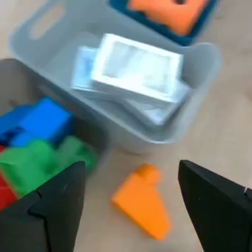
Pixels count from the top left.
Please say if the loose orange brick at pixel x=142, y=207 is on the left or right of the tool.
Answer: Right
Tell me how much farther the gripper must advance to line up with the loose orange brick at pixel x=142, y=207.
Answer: 3.6 inches
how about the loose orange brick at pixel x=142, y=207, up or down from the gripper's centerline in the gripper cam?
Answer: Down
